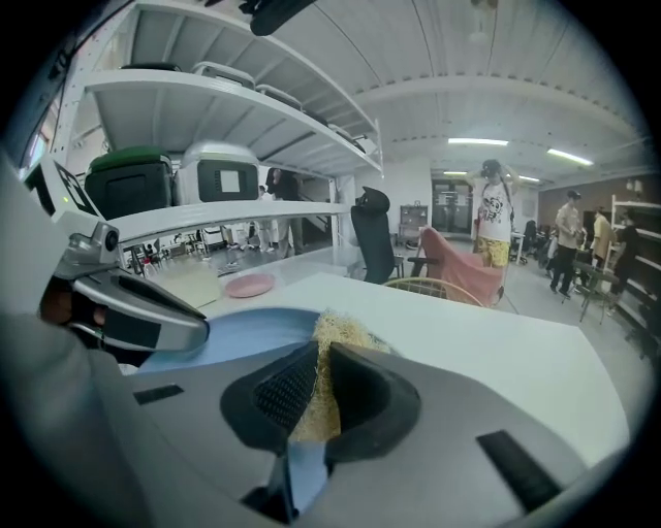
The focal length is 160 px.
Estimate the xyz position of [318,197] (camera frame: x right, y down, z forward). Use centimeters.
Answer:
(-24.5, -198.4, 415.3)

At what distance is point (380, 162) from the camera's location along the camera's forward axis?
1.342m

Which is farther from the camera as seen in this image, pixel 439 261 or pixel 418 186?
pixel 418 186

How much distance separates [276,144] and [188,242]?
5288 mm

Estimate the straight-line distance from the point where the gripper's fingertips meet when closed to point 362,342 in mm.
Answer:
38

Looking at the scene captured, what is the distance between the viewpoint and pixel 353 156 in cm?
98.6

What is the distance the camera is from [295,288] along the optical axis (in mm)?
465

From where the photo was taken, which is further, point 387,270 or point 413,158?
point 413,158

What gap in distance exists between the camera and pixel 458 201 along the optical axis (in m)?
3.715

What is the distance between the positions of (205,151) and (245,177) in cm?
17.4

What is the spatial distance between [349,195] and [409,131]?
101.48 inches

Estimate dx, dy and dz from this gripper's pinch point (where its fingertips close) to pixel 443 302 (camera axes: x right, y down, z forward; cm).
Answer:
(28.0, 2.8, 20.7)

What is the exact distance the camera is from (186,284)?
0.490 m

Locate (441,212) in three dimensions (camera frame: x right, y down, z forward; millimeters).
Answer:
(3487, -1690, 4014)

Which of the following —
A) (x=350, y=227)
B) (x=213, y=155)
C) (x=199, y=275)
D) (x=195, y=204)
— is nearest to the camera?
(x=195, y=204)

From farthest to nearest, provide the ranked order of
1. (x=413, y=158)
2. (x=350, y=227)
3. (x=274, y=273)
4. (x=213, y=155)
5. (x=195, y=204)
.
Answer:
(x=413, y=158)
(x=350, y=227)
(x=274, y=273)
(x=213, y=155)
(x=195, y=204)

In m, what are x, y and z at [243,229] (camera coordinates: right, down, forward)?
(-2.494, -1.150, 4.245)

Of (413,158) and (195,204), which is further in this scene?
(413,158)

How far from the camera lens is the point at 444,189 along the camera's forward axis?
148.43 inches

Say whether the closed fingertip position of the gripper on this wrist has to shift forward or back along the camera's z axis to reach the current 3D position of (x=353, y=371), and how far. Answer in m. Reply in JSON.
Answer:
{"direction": "back", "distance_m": 0.025}

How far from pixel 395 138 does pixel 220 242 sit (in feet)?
19.055

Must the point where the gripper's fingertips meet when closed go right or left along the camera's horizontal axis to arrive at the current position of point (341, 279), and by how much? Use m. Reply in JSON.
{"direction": "right", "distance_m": 0.051}

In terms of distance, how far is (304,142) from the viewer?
76.3cm

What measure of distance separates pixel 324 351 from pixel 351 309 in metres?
0.240

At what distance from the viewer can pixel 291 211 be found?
1.901 ft

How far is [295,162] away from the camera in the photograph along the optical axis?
109.4 cm

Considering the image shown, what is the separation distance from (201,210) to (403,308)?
0.549m
